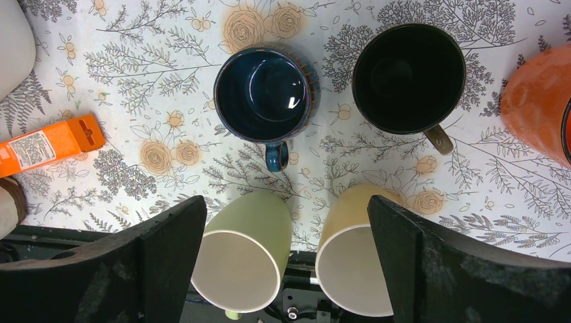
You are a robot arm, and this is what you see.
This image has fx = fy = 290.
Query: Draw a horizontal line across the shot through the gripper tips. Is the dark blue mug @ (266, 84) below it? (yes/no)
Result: no
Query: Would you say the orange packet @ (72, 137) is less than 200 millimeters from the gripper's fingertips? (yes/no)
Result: no
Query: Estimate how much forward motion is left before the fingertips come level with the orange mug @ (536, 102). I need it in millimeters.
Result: 76 millimeters
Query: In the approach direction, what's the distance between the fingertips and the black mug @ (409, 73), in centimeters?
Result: 13.9 centimeters
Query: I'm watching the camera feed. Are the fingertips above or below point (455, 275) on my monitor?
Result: above
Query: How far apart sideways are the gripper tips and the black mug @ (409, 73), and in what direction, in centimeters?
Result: right: 10.5 centimeters
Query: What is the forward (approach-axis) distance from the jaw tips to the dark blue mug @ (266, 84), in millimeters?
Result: 157 millimeters
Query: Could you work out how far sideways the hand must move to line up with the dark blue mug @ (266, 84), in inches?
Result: left: 0.8 inches
